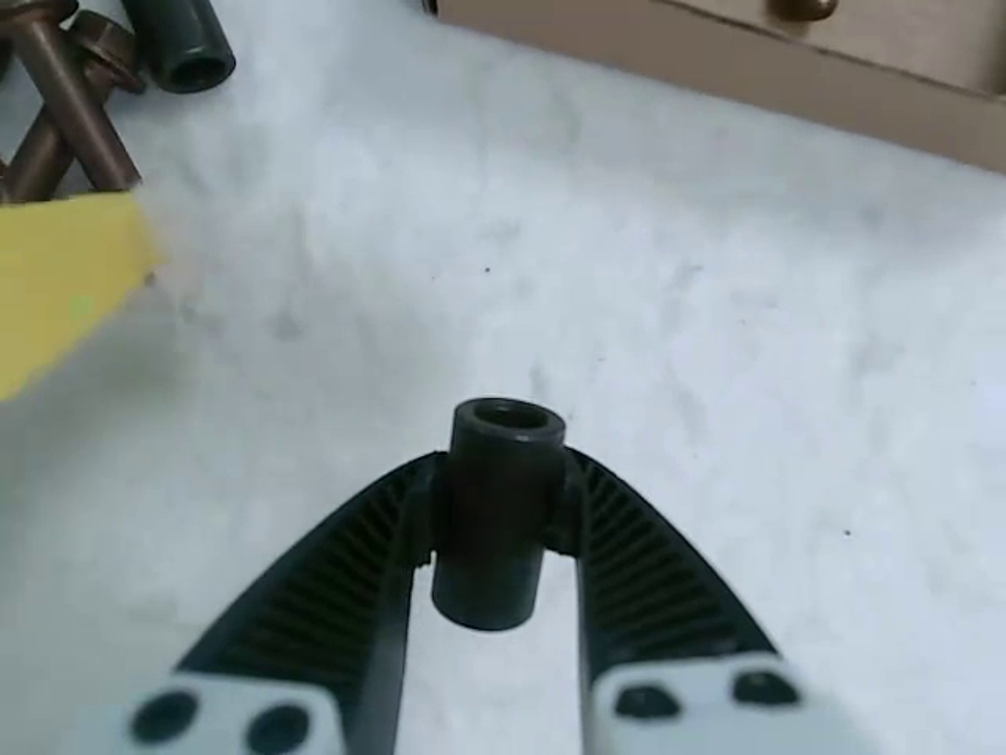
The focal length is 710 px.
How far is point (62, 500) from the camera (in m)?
0.169
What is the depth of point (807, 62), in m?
0.150
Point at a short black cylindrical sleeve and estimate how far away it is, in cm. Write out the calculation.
Pixel: (495, 537)
Edge pixels: (472, 626), (518, 401)
Apparent size = sqrt((518 - 472)**2 + (626 - 401)**2) = 230 px
True size ~ 4.0 cm
Depth = focal length * true size / apparent size = 710 * 4.0 / 230 = 12.3 cm
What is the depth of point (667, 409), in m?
0.175
